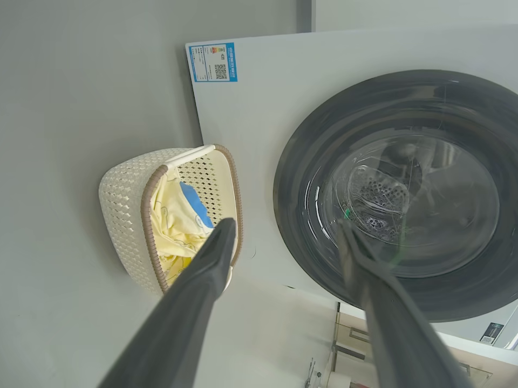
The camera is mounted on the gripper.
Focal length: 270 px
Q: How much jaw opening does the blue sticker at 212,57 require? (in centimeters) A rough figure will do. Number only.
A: 7
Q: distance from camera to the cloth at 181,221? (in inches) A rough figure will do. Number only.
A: 18
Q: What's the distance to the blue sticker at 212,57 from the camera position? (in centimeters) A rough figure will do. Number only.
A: 50
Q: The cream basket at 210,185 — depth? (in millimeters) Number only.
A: 565
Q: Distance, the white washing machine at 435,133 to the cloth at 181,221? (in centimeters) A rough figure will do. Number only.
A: 44
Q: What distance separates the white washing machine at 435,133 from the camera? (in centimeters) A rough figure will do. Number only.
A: 42
